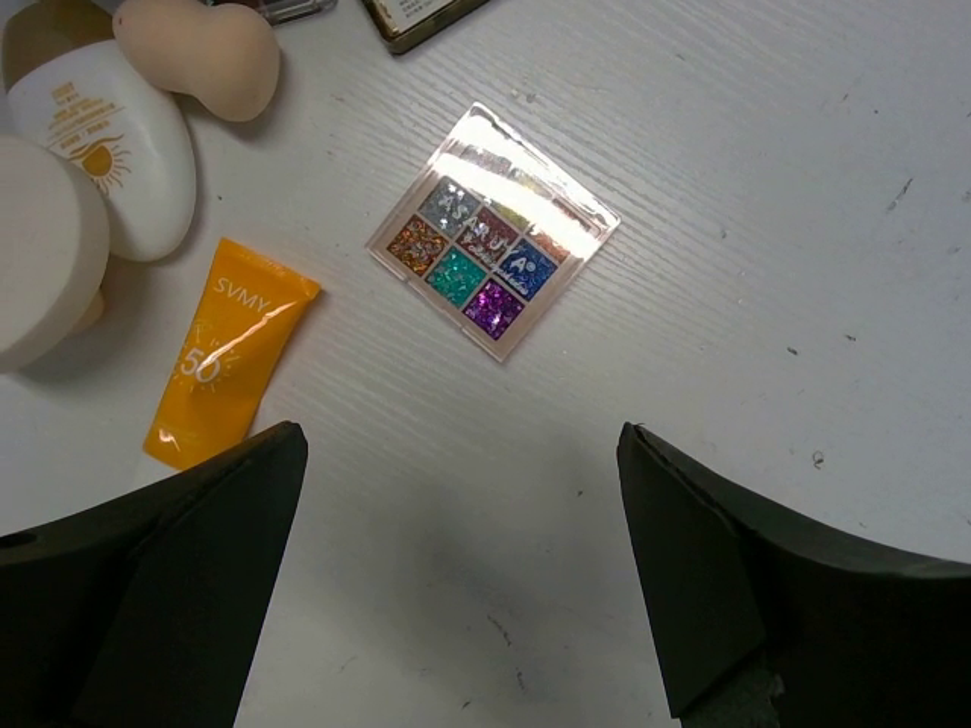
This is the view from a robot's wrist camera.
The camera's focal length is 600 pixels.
Range to the square glitter palette at (493, 231)? No need to be exact. Reply in plain English. Answer: From the viewpoint of this photo, the square glitter palette at (493, 231) is 230mm away.
How far should the jaws open to grab the square glitter palette at (493, 231)? No need to be exact. Reply in plain English. Answer: In reality, the square glitter palette at (493, 231) is 72mm wide.
So how far is the square glitter palette at (493, 231) from the white egg-shaped bottle at (82, 105)? No need to be exact. Reply in plain English. Answer: A string stretched from the square glitter palette at (493, 231) to the white egg-shaped bottle at (82, 105) would measure 159mm.
